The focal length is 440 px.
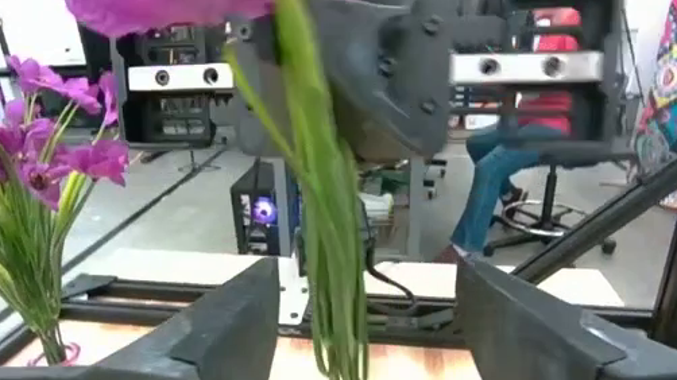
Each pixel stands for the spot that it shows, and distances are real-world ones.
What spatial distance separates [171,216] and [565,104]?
9.870 ft

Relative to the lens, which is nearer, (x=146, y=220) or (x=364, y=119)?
(x=364, y=119)

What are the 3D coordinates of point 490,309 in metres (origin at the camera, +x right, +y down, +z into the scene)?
(0.031, 0.024, 0.088)

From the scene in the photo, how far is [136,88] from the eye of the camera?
166mm

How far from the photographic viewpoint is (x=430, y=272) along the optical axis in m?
0.64

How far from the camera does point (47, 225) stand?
0.27m

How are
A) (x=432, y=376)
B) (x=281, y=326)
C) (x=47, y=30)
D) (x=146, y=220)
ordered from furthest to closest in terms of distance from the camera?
(x=47, y=30)
(x=146, y=220)
(x=281, y=326)
(x=432, y=376)

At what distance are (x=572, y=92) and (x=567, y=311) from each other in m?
0.10

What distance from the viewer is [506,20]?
0.488 ft

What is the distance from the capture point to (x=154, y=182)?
3640 millimetres

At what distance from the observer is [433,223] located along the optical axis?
269.1 cm

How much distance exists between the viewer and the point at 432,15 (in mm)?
128

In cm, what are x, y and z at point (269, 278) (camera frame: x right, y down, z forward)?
(-1.5, 1.9, 9.2)

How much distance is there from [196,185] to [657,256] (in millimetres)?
3061

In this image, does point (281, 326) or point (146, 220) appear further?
point (146, 220)

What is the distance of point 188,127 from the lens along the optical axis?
17.4 cm

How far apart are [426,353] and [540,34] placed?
40.2 centimetres
